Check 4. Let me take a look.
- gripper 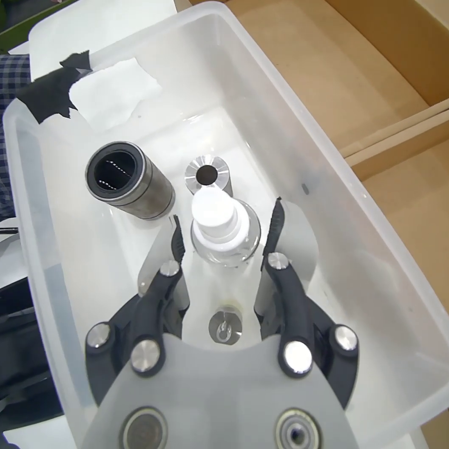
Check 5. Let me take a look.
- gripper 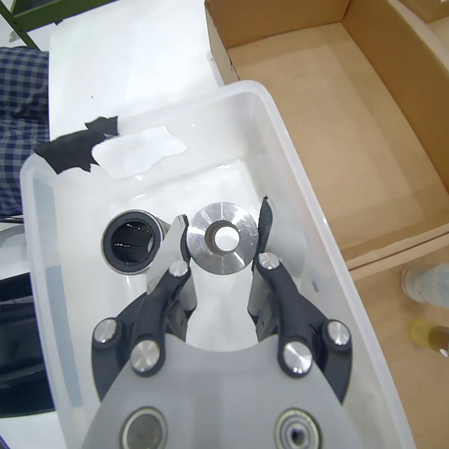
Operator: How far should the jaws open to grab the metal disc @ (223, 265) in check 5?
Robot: 0.038 m.
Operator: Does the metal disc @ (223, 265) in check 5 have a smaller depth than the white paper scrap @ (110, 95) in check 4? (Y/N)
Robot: Y.
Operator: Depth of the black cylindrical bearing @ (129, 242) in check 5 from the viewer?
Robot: 0.182 m.
